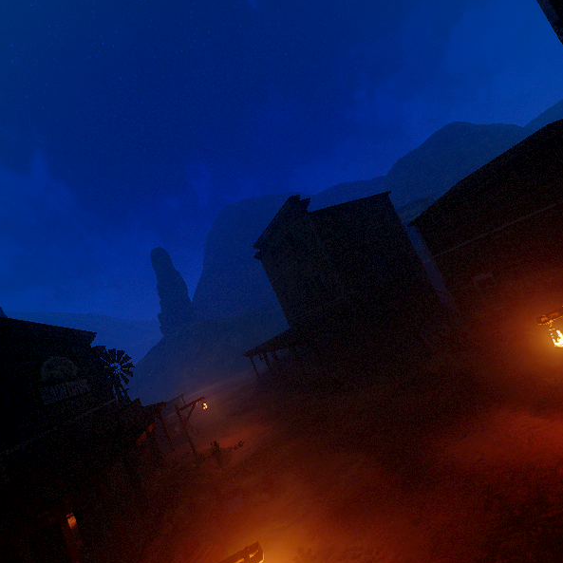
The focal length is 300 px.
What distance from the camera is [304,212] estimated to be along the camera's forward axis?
21098 mm

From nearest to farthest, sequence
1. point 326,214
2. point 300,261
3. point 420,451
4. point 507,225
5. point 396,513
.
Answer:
point 396,513 < point 420,451 < point 507,225 < point 326,214 < point 300,261

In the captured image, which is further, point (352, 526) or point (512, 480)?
point (352, 526)

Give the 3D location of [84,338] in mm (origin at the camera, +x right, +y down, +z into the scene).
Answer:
(-10211, 2969, 16049)

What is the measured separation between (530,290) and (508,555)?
1088 cm

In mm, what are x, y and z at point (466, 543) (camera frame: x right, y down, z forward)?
(3514, 4961, 5599)

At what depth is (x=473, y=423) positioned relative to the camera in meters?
9.07

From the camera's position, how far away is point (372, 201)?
23.7 meters

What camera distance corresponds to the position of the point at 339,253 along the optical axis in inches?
827

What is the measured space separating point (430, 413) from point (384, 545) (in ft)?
18.3

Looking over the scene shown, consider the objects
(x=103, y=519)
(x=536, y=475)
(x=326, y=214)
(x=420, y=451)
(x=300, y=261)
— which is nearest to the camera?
(x=536, y=475)

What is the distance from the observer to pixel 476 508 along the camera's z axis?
6.23 metres

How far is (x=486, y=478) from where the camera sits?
6843mm

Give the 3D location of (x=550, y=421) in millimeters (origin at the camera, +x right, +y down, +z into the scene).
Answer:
(7054, 3657, 7740)

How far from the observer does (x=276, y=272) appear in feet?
91.0

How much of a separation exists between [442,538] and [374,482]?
2.71 meters

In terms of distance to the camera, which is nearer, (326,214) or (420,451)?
(420,451)

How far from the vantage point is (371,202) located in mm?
23575

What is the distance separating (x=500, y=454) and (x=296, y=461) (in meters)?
7.11

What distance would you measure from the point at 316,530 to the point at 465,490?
12.5 feet

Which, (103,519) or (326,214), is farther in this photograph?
(326,214)

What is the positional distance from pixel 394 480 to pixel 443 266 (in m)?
11.1

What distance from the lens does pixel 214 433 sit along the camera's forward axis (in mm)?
21258
